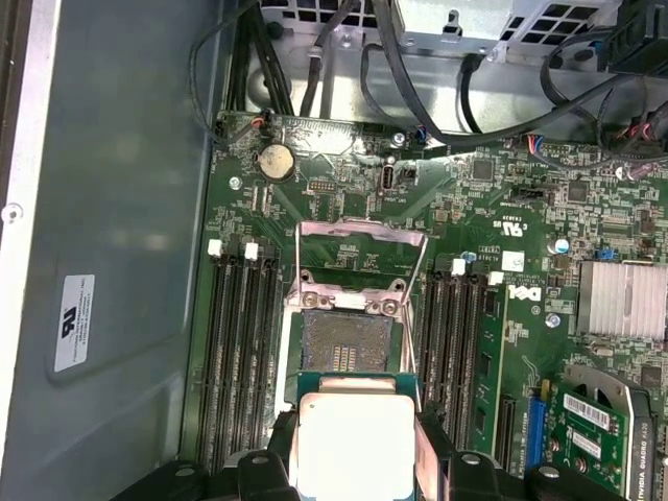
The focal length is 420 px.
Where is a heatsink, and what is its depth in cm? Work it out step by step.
Position in the image: (621, 297)
Endpoints: (621, 335), (626, 264)
Apparent span = √((626 − 621)² + (335 − 264)²) = 71 px
Actual span ≈ 4.1 cm
Depth = focal length × actual span ÷ apparent span = 420 × 4.1 ÷ 71 = 24.3 cm
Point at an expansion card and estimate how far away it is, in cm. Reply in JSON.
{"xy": [611, 423], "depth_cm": 17.9}
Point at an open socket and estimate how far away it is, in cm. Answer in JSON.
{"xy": [344, 338], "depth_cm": 24.1}
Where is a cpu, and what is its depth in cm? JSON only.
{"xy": [355, 439], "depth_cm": 14.9}
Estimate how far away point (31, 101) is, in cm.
9.6
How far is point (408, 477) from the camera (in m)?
0.15
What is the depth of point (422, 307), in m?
0.24
